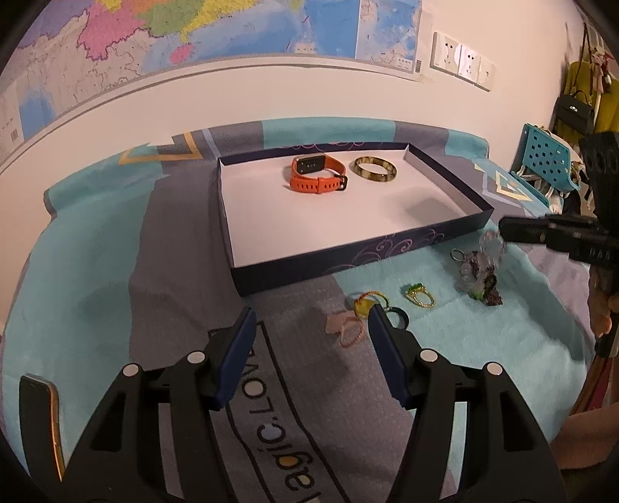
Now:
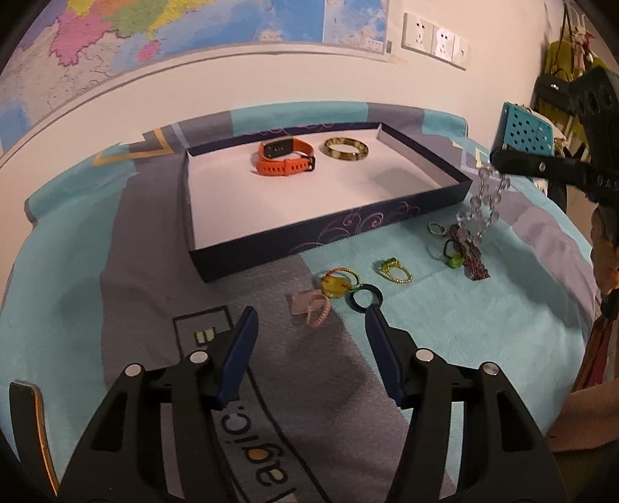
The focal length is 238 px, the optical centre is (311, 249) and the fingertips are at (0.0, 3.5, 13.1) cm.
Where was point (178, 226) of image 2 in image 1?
[212, 236]
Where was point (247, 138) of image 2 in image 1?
[280, 151]
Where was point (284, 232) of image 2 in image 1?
[322, 255]
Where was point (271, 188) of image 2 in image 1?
[304, 205]
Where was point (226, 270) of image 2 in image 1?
[262, 286]
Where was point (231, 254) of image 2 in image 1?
[270, 271]
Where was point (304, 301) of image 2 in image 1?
[338, 321]
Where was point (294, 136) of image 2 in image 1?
[326, 153]
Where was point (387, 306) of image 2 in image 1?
[412, 328]
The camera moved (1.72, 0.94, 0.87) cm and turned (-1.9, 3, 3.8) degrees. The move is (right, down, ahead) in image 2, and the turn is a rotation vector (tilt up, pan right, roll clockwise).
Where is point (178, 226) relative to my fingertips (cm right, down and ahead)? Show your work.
In image 1: (212, 236)
Lens distortion: too large to triangulate
Estimated depth ≈ 19.1 cm
Right of the camera ≈ -11.9 cm
Down from the camera ≈ -2.0 cm
From the fingertips = (right, down, depth) - fingertips = (-11.9, -2.0, 19.1) - (0.0, 3.5, 13.1) = (-11.9, -5.5, 6.0) cm
Between the fingers? no
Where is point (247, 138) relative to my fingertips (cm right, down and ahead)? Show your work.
In image 1: (280, 151)
Lens distortion: too large to triangulate
Estimated depth ≈ 27.1 cm
Right of the camera ≈ -8.0 cm
Down from the camera ≈ -14.1 cm
From the fingertips = (right, down, depth) - fingertips = (-8.0, -14.1, 27.1) - (0.0, 3.5, 13.1) = (-8.0, -17.6, 14.0) cm
Between the fingers? no
